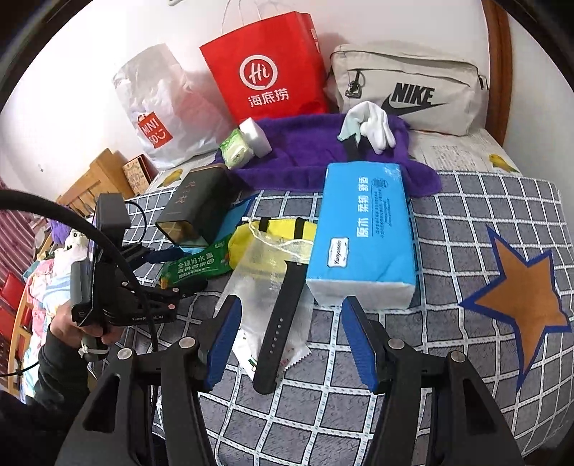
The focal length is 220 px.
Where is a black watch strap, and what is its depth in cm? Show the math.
Pixel: (281, 322)
Edges: (267, 324), (289, 330)
Apparent size = sqrt((289 - 267)^2 + (330 - 324)^2) = 23 px
Real size ≈ 2.0 cm
Depth = focal length * real size / apparent size = 220 * 2.0 / 23 = 19.1 cm
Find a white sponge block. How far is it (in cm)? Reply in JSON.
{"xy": [256, 138], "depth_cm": 36.4}
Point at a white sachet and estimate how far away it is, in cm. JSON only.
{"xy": [286, 359], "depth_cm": 18.3}
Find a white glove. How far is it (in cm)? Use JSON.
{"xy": [377, 129], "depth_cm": 29.5}
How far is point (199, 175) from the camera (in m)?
0.313
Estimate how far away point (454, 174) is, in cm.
24.7
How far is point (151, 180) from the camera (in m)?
0.810
